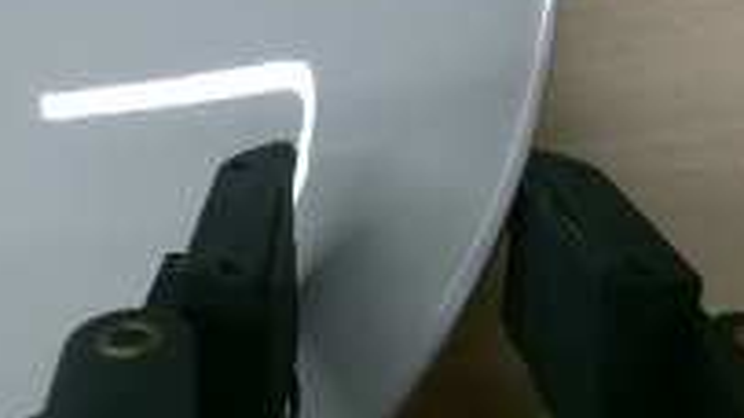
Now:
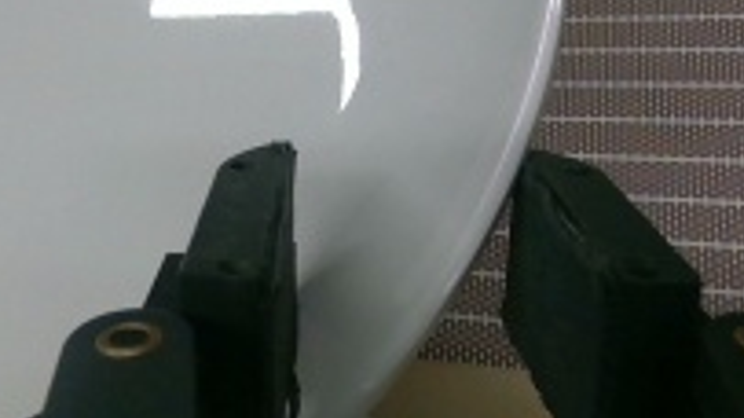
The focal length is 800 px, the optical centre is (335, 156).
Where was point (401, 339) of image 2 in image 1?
moved
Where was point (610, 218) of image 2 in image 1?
on the gripper
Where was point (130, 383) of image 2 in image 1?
on the gripper
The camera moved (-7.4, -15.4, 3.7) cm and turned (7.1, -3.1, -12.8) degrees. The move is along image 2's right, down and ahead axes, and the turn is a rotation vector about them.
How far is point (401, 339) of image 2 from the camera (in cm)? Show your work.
In image 1: it moved, so can't triangulate
Depth ≈ 8.7 cm
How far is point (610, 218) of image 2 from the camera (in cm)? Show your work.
In image 1: it moves with the camera, so can't triangulate
Depth ≈ 8.2 cm
